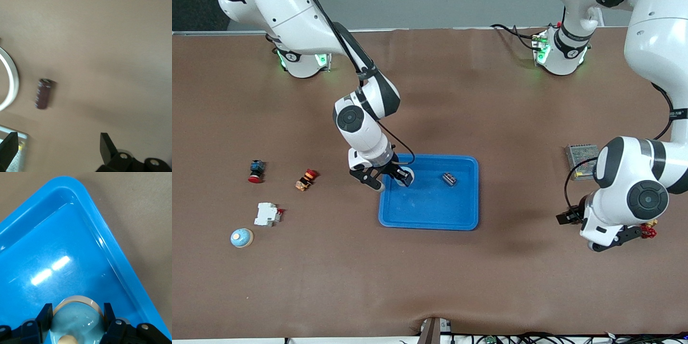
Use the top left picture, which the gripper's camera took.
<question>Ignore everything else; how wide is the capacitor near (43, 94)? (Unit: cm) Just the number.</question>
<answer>2.7</answer>
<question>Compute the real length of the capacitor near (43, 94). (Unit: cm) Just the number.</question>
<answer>6.6</answer>
